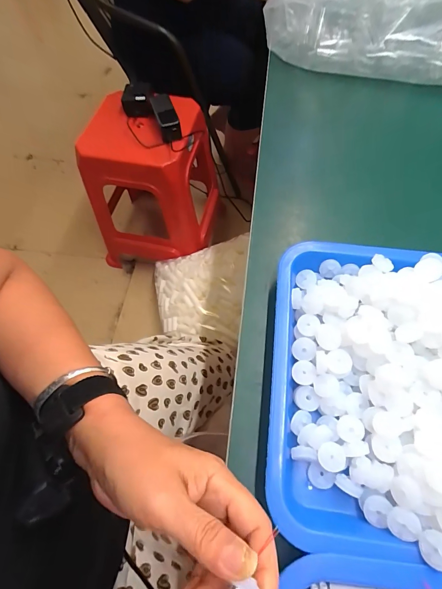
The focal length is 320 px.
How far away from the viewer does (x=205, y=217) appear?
1239 millimetres

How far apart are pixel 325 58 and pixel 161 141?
1.657 feet

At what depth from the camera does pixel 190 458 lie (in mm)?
207

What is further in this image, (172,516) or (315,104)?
(315,104)

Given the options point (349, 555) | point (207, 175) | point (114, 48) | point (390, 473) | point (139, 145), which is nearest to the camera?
point (349, 555)

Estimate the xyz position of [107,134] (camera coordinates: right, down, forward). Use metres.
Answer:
(-0.326, -0.462, 0.937)

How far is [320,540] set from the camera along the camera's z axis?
226mm

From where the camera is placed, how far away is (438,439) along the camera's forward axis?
24.0 centimetres

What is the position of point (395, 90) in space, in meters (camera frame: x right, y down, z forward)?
(0.276, -0.324, 0.514)

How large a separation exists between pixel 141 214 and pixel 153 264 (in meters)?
0.346

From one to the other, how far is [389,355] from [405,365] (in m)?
0.015

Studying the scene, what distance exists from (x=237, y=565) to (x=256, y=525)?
2.7 centimetres

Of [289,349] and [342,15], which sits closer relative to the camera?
[289,349]

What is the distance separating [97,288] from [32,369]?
40.83 inches

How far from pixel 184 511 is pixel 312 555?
0.109m

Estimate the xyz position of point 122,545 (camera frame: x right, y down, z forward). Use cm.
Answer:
(-10.7, 27.2, 35.2)

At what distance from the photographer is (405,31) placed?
48.8 cm

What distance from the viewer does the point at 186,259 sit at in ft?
3.446

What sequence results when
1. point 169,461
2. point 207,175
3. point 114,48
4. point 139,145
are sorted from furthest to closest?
point 207,175 > point 114,48 > point 139,145 > point 169,461

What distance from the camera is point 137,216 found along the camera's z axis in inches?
58.69

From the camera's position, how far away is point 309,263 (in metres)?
0.341

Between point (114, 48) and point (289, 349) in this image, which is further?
point (114, 48)

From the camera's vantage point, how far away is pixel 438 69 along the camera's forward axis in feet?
1.617
